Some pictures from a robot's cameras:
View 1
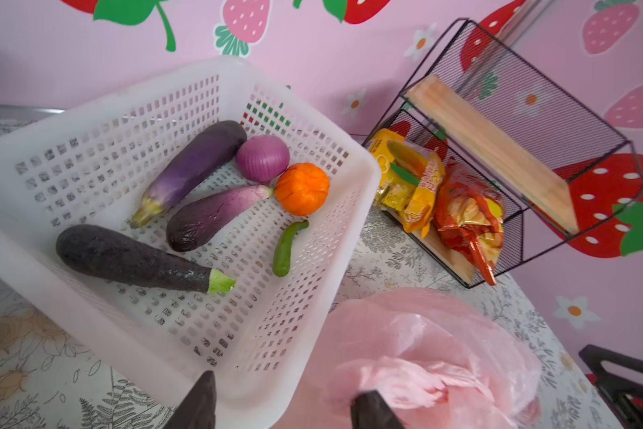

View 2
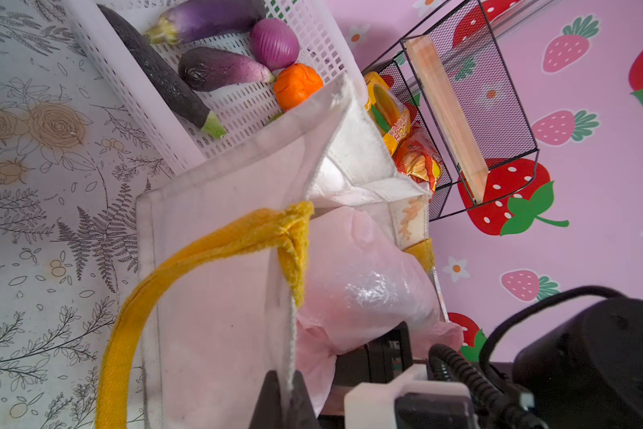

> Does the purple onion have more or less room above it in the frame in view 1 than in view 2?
more
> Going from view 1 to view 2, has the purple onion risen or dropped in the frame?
risen
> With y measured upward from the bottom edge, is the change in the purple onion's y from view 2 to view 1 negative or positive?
negative
